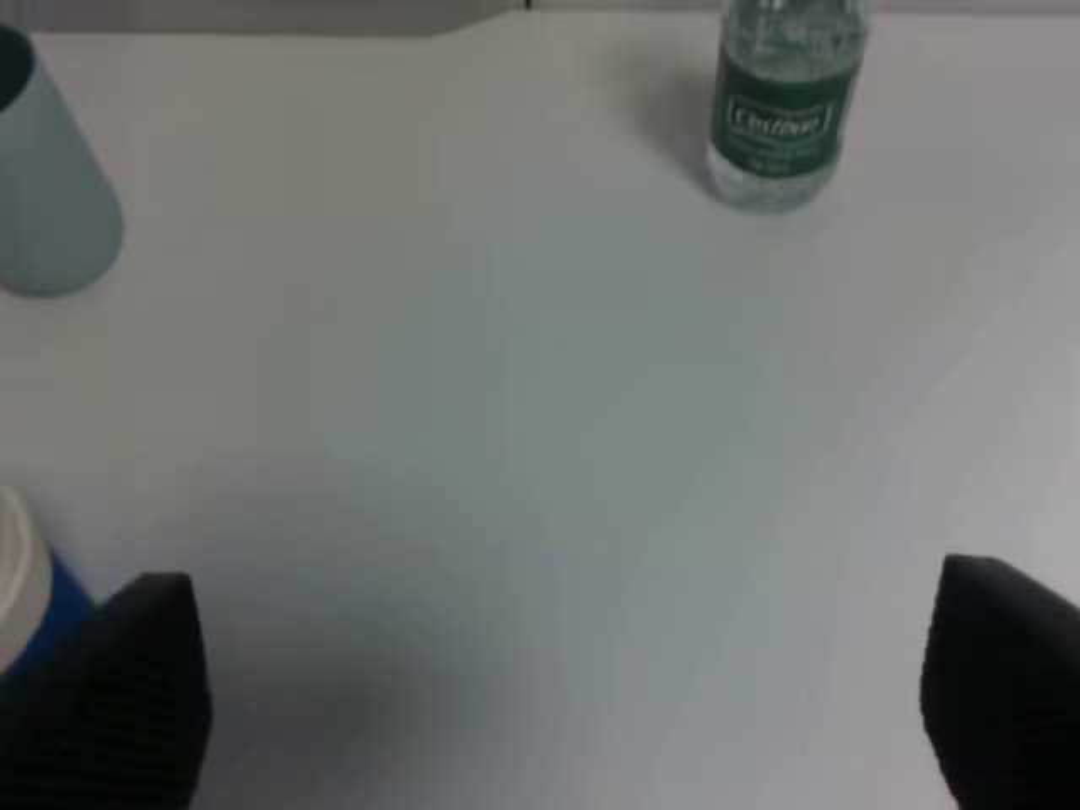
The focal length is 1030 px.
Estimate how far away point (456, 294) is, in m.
0.441
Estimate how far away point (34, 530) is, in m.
0.325
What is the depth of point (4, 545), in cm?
29.4
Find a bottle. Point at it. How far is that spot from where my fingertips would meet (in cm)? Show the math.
Where the fingertips would meet: pixel (564, 660), depth ≈ 12.0 cm
Bottle: pixel (788, 51), depth ≈ 40.0 cm
Ahead = object depth - fingertip depth = 40.0 - 12.0 = 28.0 cm
Right of the fingertips ≈ 9.2 cm
Down from the fingertips ≈ -16.6 cm
Distance = √(ahead² + right² + down²) = √(28.0² + 9.2² + (-16.6)²) = 33.8 cm
